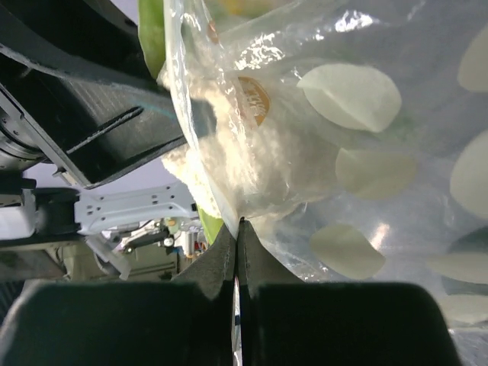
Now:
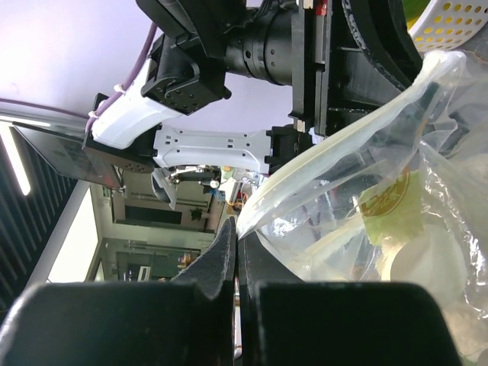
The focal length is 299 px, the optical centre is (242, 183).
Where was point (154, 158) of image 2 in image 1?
[79, 232]
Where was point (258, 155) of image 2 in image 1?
[185, 204]
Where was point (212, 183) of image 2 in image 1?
[166, 241]
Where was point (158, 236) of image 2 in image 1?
hidden
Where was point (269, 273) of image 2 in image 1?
on the gripper
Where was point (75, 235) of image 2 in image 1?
hidden
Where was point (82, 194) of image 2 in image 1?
hidden
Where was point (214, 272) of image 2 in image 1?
on the gripper
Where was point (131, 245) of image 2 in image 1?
hidden
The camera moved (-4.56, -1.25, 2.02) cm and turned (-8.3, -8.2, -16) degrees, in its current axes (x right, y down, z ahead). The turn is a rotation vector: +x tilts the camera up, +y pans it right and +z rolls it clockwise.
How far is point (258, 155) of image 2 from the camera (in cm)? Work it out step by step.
Same point in image 1: (185, 204)
Lens distortion: small
Corrected for the turn = (185, 204) rotated by (8.3, 8.2, 16) degrees = (230, 151)
Disparity in x = 230 − 258 = -28 px
Pixels from centre = 230 − 242 = -12 px
Depth = (focal length × move right − pixels from centre × move ahead) ÷ disparity = (299 × (-4.56) − (-12) × 2.02) ÷ (-28) = (-1363.44 − (-24.24)) ÷ (-28) = -1339.2 ÷ (-28) = 47.8 cm
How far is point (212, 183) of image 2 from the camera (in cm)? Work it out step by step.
Same point in image 1: (166, 241)
Lens distortion: small
Corrected for the turn = (166, 241) rotated by (8.3, 8.2, 16) degrees = (204, 180)
Disparity in x = 204 − 212 = -8 px, too small to triangulate
Depth ≈ 151.5 cm
